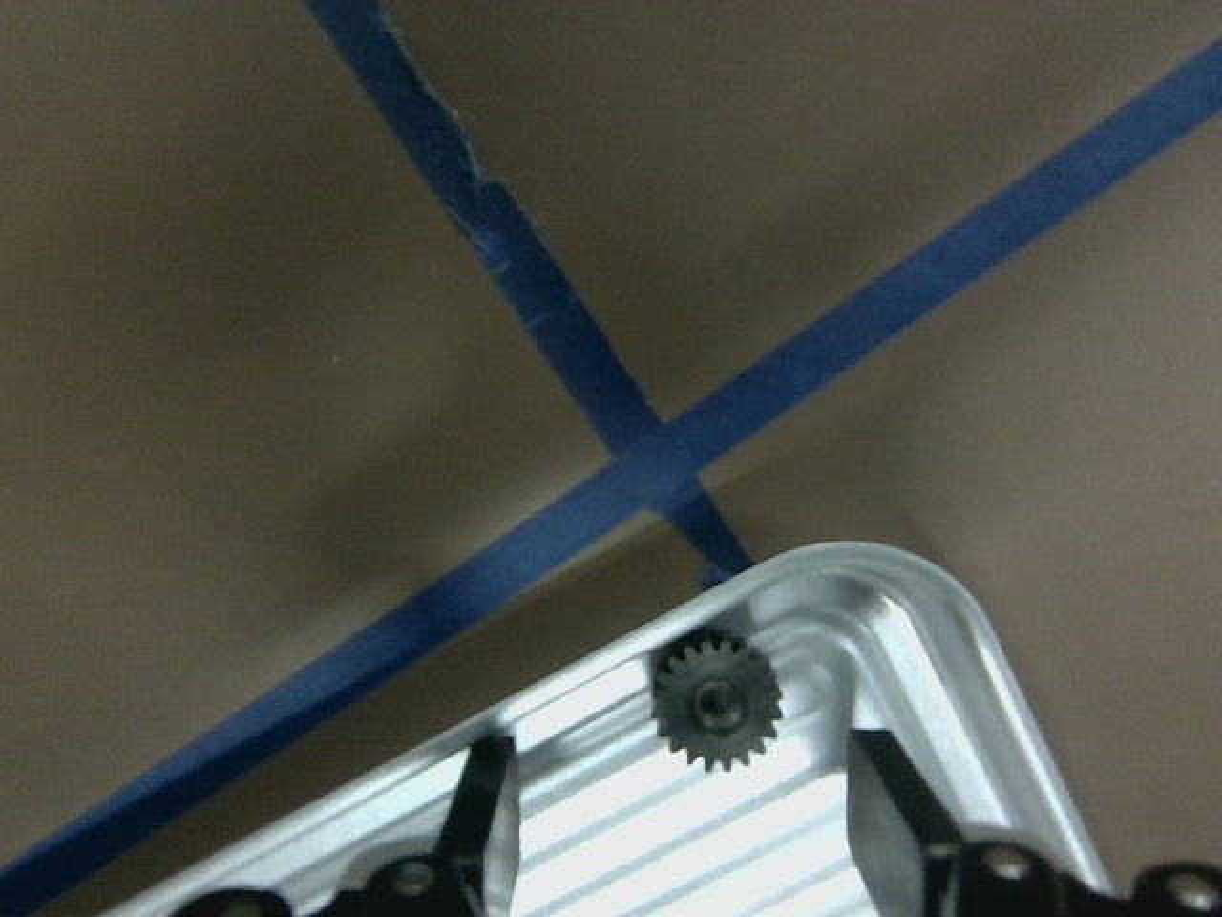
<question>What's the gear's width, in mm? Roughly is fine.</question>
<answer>21 millimeters</answer>
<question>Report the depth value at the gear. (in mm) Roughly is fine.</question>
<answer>150 millimeters</answer>
